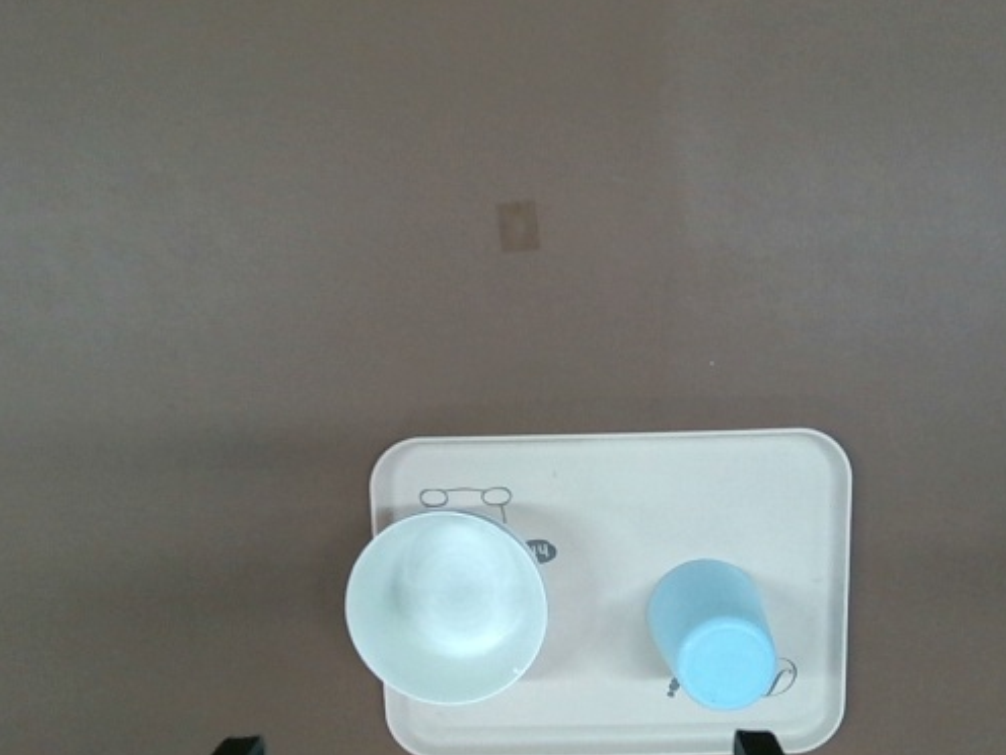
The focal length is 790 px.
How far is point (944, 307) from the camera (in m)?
0.49
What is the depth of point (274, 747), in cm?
54.1
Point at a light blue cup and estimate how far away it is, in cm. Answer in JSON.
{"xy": [706, 624], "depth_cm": 43.4}
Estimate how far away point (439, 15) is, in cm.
46.4
